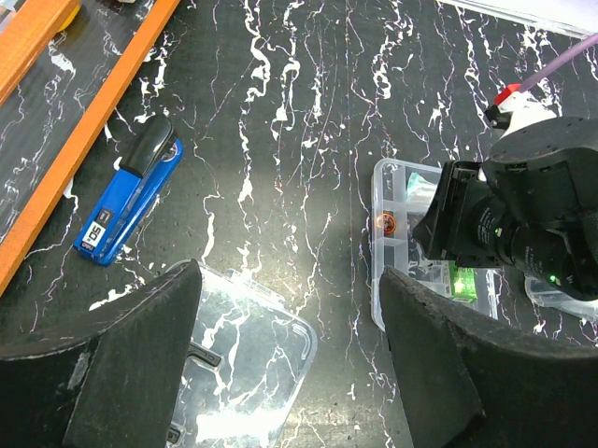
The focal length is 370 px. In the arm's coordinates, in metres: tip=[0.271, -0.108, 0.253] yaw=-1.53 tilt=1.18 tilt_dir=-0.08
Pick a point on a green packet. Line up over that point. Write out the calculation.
Green packet: at (462, 277)
Going straight down, the gripper lands at: (224, 310)
Offset right in the picture ≈ 0.268 m
Offset up in the picture ≈ 0.042 m
Picture right, in the arm's axes = (cos(yaw), sin(yaw)) = (cos(-1.53), sin(-1.53)) = (0.041, -0.999)
Picture up, in the arm's axes = (-sin(yaw), cos(yaw)) = (0.999, 0.041)
Move = offset right * picture right + offset up * picture up = 0.268 * (0.041, -0.999) + 0.042 * (0.999, 0.041) = (0.053, -0.266) m
Goal = tip + move = (0.271, -0.108) + (0.053, -0.266) = (0.324, -0.374) m
Length of the move = sqrt(0.053^2 + (-0.266)^2) = 0.271 m
Lined up before moving (within 0.02 m)? 0.271 >= 0.02, so no
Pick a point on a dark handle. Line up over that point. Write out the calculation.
Dark handle: at (156, 139)
Going straight down, the gripper lands at: (224, 310)
Offset right in the picture ≈ -0.077 m
Offset up in the picture ≈ 0.149 m
Picture right, in the arm's axes = (cos(yaw), sin(yaw)) = (cos(-1.53), sin(-1.53)) = (0.041, -0.999)
Picture up, in the arm's axes = (-sin(yaw), cos(yaw)) = (0.999, 0.041)
Move = offset right * picture right + offset up * picture up = -0.077 * (0.041, -0.999) + 0.149 * (0.999, 0.041) = (0.146, 0.083) m
Goal = tip + move = (0.271, -0.108) + (0.146, 0.083) = (0.417, -0.025) m
Length of the move = sqrt(0.146^2 + 0.083^2) = 0.168 m
Lined up before moving (within 0.02 m)? 0.168 >= 0.02, so no
